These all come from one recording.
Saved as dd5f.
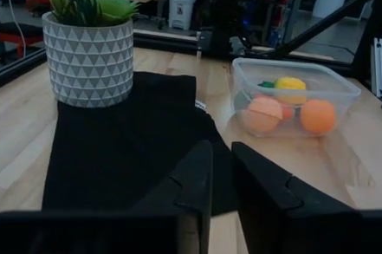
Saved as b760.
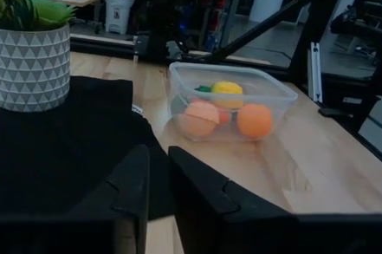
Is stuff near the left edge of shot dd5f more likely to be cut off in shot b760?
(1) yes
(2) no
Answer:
1
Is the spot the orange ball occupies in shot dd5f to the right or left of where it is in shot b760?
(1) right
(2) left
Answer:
1
